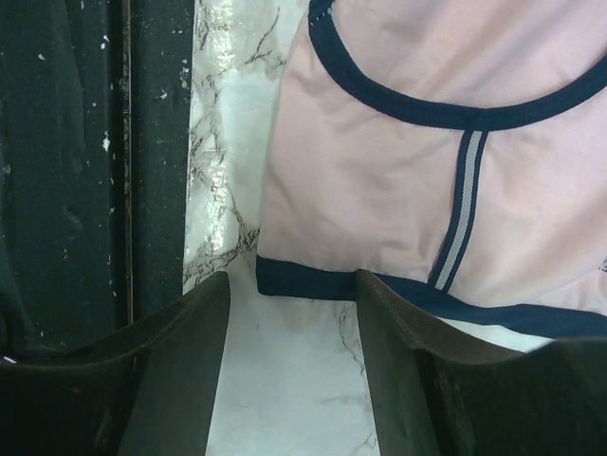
1. How far is the surface at column 510, row 154 from where the picture was taken? Answer in a sentence.
The camera is 141 millimeters from the surface at column 510, row 154.
2. How far is the surface at column 388, row 316 from where the picture was taken? Answer in a sentence.
The camera is 94 millimeters from the surface at column 388, row 316.
3. How far is the surface at column 32, row 151 from where the picture was taken? Answer in a sentence.
The camera is 144 millimeters from the surface at column 32, row 151.
4. How far is the surface at column 302, row 85 from where the picture was taken? Answer in a sentence.
The camera is 136 millimeters from the surface at column 302, row 85.
5. How far is the surface at column 101, row 179 from where the picture was taken? Answer in a sentence.
The camera is 147 millimeters from the surface at column 101, row 179.
6. How far is the surface at column 19, row 302 from where the picture was taken? Answer in a sentence.
The camera is 160 millimeters from the surface at column 19, row 302.
7. How far does the camera sit from the surface at column 271, row 326? Tell me briefly.
161 millimeters, roughly.
